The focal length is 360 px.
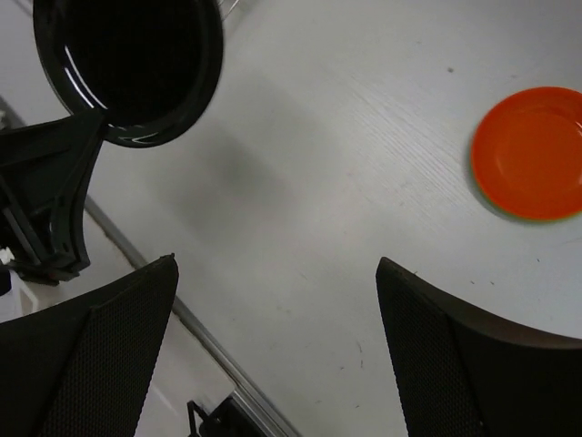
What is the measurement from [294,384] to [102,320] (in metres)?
0.438

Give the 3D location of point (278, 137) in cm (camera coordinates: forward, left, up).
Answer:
(50.0, 1.8, 12.2)

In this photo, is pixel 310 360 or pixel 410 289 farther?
pixel 310 360

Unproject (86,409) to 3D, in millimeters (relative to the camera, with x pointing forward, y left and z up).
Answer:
(84, 49, -44)

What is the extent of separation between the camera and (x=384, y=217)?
0.461 meters

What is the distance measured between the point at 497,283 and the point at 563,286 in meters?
0.069

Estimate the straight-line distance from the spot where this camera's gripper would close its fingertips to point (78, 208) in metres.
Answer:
0.195

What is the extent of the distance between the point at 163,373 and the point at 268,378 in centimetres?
16.1

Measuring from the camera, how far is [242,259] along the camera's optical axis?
0.505m

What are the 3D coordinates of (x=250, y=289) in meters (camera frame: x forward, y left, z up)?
(0.500, 0.057, -0.091)

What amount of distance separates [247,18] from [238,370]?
508 mm

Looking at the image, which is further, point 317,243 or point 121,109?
point 317,243

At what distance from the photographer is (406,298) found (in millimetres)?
109

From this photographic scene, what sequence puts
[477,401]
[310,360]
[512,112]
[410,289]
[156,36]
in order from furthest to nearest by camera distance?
[310,360] → [512,112] → [156,36] → [410,289] → [477,401]

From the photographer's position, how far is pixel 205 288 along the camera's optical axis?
20.38 inches

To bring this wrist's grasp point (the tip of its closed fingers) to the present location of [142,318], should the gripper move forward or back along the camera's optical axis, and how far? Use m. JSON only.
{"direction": "back", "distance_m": 0.036}

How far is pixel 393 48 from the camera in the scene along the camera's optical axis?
0.468 meters

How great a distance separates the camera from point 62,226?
243mm

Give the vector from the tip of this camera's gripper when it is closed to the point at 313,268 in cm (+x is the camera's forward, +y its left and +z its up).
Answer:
(33.1, -3.6, -4.3)

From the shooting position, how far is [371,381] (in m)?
0.455

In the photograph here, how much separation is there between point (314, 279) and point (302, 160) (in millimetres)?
163

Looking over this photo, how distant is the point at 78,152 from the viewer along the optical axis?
0.861 feet

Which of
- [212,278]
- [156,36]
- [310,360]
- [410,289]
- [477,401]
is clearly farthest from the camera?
[212,278]

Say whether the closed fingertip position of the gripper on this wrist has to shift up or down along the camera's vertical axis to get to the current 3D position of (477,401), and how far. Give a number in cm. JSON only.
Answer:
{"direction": "down", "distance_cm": 1.8}

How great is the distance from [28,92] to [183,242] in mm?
401

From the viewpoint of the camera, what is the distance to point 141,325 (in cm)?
11.3

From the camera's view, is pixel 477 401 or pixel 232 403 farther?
pixel 232 403
